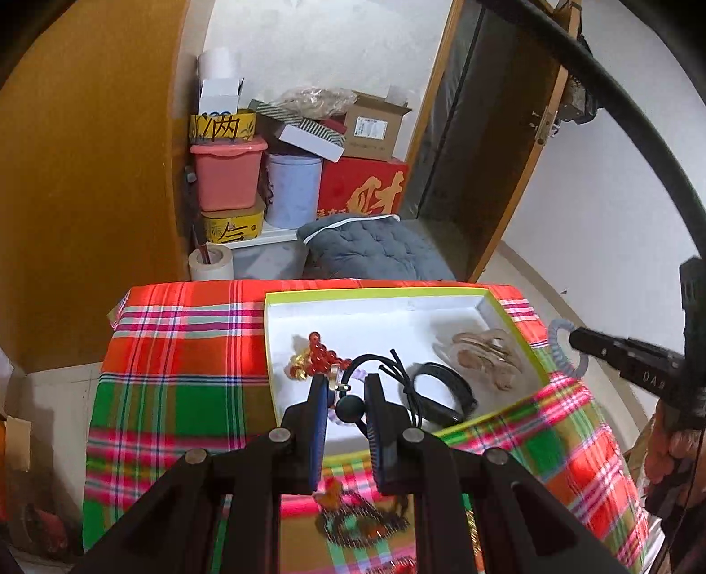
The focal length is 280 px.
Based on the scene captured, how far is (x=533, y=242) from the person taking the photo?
161.8 cm

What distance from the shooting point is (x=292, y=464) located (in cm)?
6.5

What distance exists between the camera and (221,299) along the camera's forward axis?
0.269 m

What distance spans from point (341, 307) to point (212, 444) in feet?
0.583

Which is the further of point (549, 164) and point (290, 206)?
point (549, 164)

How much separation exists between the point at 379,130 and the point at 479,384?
3.209ft

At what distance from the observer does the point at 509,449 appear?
0.200 m

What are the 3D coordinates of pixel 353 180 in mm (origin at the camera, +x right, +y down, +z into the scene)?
(2, -414, 1023)

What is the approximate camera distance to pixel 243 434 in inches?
6.76

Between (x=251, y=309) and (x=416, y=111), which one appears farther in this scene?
(x=416, y=111)

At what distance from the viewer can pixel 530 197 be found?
5.167 ft

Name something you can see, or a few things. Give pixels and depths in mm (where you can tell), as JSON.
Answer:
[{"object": "black band", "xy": [440, 390]}, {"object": "grey cushion", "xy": [373, 247], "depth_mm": 817}, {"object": "box", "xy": [407, 321], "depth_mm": 299}, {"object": "red bead bracelet", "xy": [321, 355]}, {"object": "pink bin", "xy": [227, 178], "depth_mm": 689}, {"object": "ball bead", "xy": [348, 406], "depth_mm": 107}]

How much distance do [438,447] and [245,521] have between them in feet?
0.184

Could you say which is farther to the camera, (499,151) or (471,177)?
(471,177)

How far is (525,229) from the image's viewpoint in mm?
1665

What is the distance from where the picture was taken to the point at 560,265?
1.442m

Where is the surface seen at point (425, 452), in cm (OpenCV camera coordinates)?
(2.1, 4.6, 6.6)

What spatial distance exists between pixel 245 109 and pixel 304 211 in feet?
1.387
